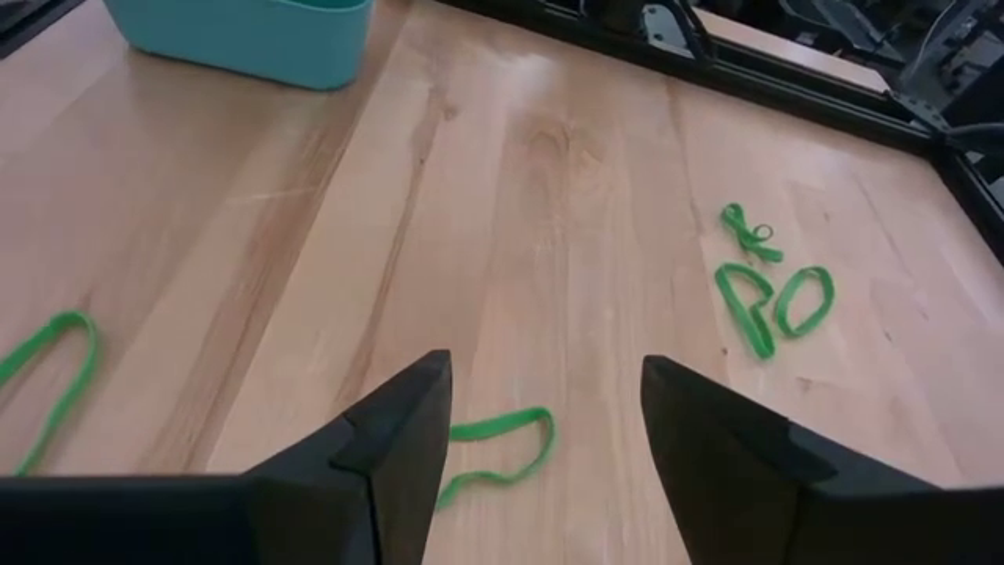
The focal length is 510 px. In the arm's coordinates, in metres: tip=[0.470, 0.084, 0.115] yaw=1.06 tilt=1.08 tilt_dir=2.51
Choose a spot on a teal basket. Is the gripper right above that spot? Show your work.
Teal basket: at (291, 41)
Going straight down, the gripper lands at: (465, 522)
Gap right in the image ≈ -0.124 m
Gap up in the image ≈ 0.237 m
Image right, in the arm's axes = (cos(yaw), sin(yaw)) = (cos(1.06), sin(1.06)) = (0.489, 0.872)
Image up, in the arm's axes = (-sin(yaw), cos(yaw)) = (-0.872, 0.489)
Move = gap right × image right + gap up × image up = -0.124 × (0.489, 0.872) + 0.237 × (-0.872, 0.489) = (-0.267, 0.008) m
Goal = tip + move = (0.470, 0.084) + (-0.267, 0.008) = (0.203, 0.092) m
Length of the move = √((-0.267)² + 0.008²) = 0.267 m
Lined up (within 0.02 m)? 0.267 ≥ 0.02, so no
